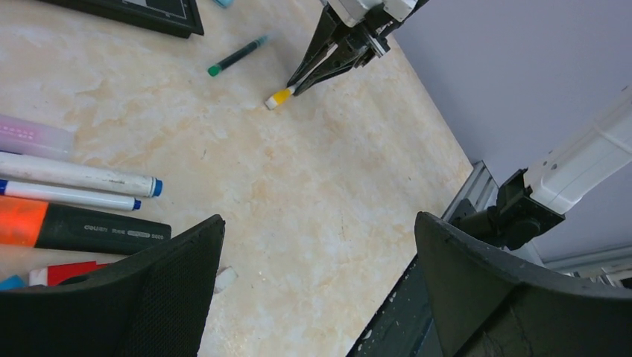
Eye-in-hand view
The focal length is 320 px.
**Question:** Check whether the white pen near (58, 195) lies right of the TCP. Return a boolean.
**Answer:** False

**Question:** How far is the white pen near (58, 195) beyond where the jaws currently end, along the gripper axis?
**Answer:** Approximately 3.8cm

